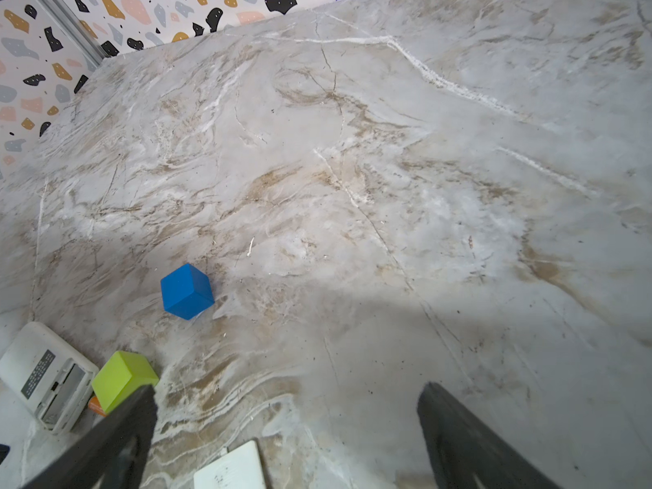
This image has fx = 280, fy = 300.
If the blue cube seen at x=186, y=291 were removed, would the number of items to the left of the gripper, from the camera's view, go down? yes
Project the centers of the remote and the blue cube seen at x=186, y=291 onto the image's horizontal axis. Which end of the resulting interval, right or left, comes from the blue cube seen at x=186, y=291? right
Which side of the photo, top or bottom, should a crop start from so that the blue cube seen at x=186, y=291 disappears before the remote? top
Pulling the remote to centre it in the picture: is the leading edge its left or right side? right
